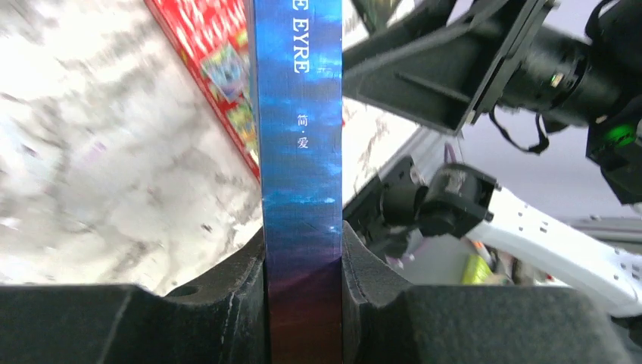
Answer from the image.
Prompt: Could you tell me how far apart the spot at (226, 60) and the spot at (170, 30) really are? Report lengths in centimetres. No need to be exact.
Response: About 5 centimeters

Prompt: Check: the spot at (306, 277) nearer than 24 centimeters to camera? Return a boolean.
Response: True

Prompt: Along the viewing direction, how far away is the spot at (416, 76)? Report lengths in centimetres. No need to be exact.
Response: About 20 centimeters

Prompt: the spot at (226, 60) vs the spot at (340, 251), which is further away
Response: The spot at (226, 60)

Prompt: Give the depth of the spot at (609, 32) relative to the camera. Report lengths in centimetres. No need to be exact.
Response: About 21 centimeters

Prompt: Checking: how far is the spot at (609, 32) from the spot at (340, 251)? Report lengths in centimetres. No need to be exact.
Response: About 23 centimeters

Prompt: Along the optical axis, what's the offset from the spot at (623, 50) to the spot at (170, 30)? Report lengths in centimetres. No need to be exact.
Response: About 6 centimeters

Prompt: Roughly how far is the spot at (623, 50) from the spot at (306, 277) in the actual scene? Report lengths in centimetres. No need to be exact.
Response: About 25 centimeters

